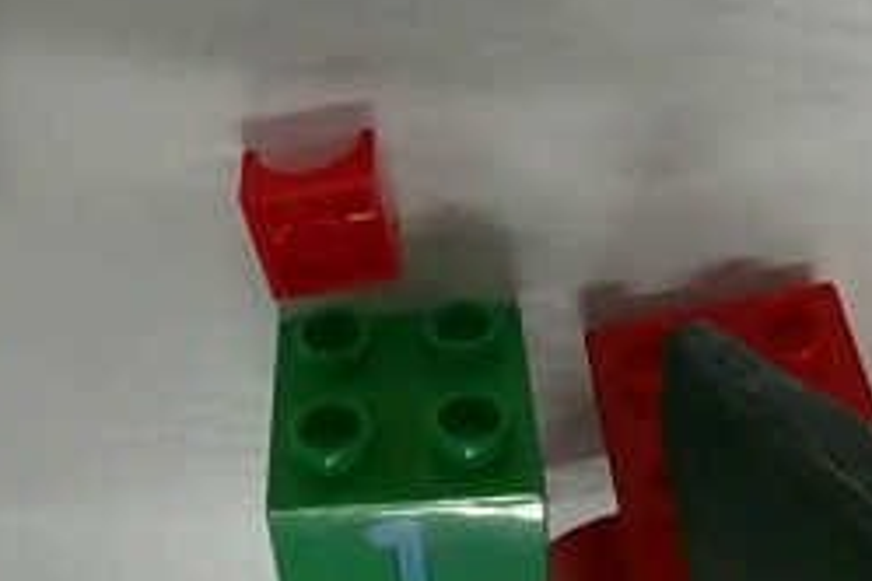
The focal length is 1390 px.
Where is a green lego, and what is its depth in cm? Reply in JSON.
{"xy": [404, 446], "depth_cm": 15.9}
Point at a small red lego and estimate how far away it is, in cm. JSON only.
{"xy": [327, 236], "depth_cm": 16.3}
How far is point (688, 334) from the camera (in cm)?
14.0
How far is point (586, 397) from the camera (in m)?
0.190
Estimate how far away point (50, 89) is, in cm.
15.9
